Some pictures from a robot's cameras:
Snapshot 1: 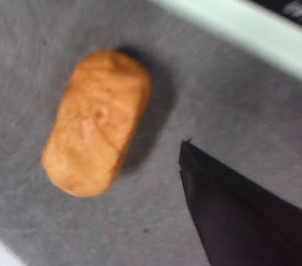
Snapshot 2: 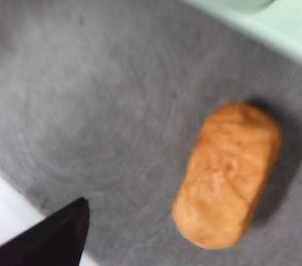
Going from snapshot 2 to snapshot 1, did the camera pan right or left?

right

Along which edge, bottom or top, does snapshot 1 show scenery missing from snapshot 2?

bottom

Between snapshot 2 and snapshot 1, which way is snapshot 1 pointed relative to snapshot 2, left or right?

right

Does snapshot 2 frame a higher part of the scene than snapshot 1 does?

yes

